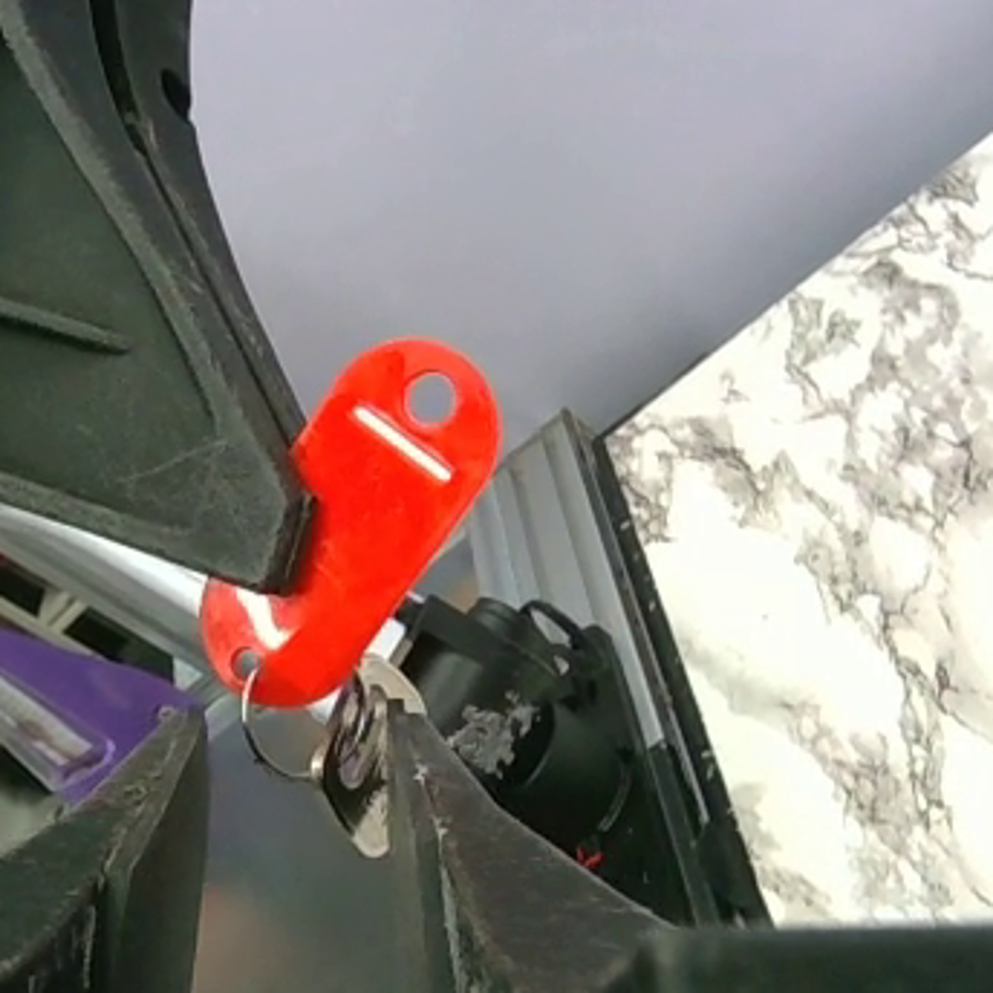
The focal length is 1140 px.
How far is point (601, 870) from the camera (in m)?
0.519
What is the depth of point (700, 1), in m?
0.580
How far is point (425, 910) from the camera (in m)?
0.087
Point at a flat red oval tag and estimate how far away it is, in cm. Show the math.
Location: (370, 503)
Endpoints: (238, 693), (462, 357)
Span in the image = sqrt((462 - 238)^2 + (693 - 357)^2) = 404 px
Physical span: about 4.8 cm
Depth = focal length * physical span / span in the image = 1140 * 4.8 / 404 = 13.5 cm
